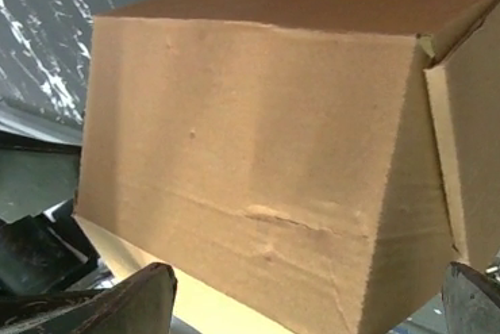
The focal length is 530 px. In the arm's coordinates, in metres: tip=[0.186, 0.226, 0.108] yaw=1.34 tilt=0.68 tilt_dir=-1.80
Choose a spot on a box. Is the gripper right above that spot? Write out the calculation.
Box: at (303, 146)
Where the gripper would land: (319, 268)
Error right in the picture ≈ -0.023 m
Error up in the picture ≈ 0.019 m
Picture right, in the arm's axes = (cos(yaw), sin(yaw)) = (cos(1.34), sin(1.34)) = (0.229, 0.973)
Picture up, in the arm's axes = (-sin(yaw), cos(yaw)) = (-0.973, 0.229)
Move = error right * picture right + error up * picture up = -0.023 * (0.229, 0.973) + 0.019 * (-0.973, 0.229) = (-0.024, -0.018) m
Goal = tip + move = (0.186, 0.226) + (-0.024, -0.018) = (0.162, 0.208) m
Length of the move = sqrt((-0.024)^2 + (-0.018)^2) = 0.030 m
Lined up (within 0.02 m)? 0.030 >= 0.02, so no
